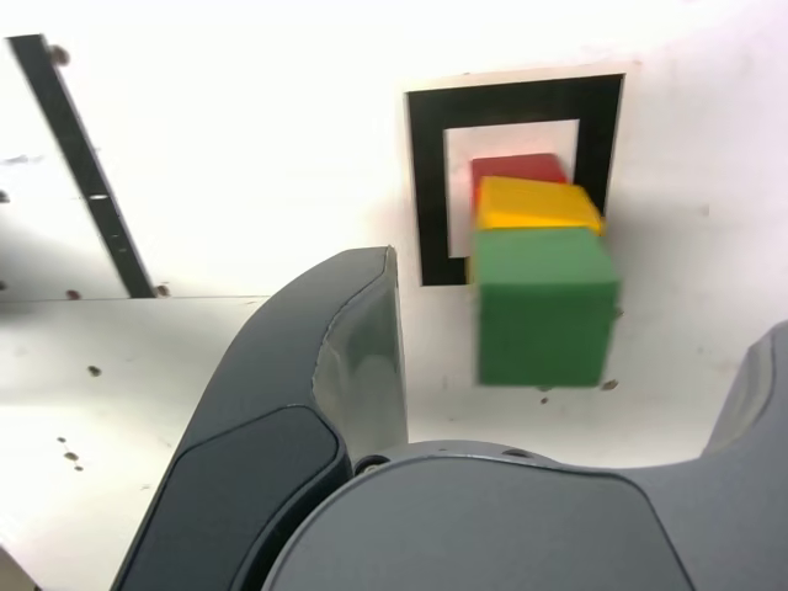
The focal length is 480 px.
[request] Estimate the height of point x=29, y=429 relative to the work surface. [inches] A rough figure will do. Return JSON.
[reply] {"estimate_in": 0}
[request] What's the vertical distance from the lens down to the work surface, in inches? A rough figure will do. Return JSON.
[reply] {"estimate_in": 9}
